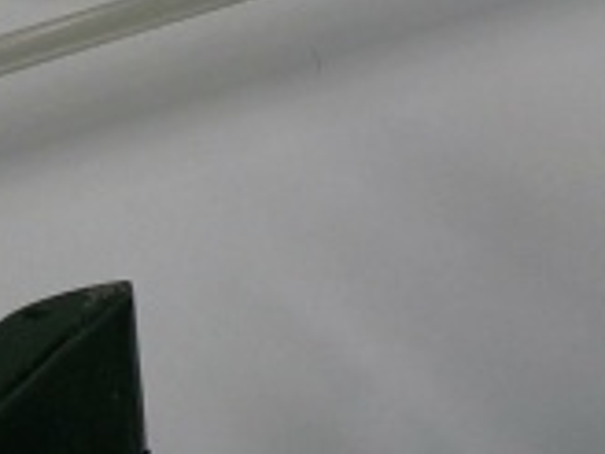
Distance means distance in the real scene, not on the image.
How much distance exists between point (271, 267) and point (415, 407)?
0.043 meters

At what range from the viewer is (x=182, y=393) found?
0.154 meters

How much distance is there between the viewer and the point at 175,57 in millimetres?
207

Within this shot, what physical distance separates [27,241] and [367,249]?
7.4 cm

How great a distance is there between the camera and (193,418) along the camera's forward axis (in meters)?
0.150

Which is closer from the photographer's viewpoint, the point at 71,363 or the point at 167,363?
the point at 71,363

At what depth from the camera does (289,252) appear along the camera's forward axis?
0.548 feet

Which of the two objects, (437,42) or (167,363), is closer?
(167,363)

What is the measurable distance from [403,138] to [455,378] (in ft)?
0.193

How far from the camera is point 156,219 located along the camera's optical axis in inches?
7.06

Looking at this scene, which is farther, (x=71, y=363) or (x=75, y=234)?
(x=75, y=234)

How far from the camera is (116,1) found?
0.224m

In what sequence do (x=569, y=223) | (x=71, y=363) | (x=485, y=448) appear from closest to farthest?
1. (x=71, y=363)
2. (x=485, y=448)
3. (x=569, y=223)

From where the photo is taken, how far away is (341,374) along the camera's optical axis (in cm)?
14.9

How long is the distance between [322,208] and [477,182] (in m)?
0.033

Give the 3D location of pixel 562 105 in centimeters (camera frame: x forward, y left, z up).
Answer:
(17.3, -5.8, 2.7)

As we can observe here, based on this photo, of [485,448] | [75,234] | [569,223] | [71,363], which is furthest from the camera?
[75,234]

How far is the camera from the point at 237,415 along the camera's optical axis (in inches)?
5.86

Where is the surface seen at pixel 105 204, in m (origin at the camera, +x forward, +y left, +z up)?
(0.185, 0.042, 0.005)

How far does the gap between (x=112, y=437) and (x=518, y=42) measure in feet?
0.458

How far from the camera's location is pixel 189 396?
15.3 centimetres

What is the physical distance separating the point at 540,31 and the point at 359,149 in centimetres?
5.4

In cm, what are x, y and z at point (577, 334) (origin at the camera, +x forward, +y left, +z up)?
(14.2, -5.1, -2.0)
